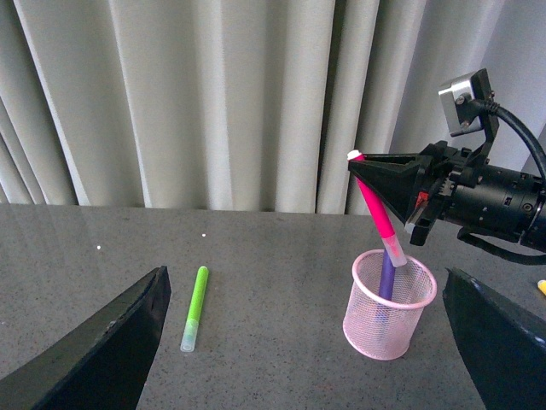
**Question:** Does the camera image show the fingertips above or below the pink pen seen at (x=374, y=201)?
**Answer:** below

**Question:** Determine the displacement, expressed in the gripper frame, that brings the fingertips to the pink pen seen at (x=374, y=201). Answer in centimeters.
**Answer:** right 8.5, down 8.0 and forward 19.8

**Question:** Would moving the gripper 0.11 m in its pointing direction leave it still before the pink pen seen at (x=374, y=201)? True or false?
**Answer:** true

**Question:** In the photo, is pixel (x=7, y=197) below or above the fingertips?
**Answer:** above

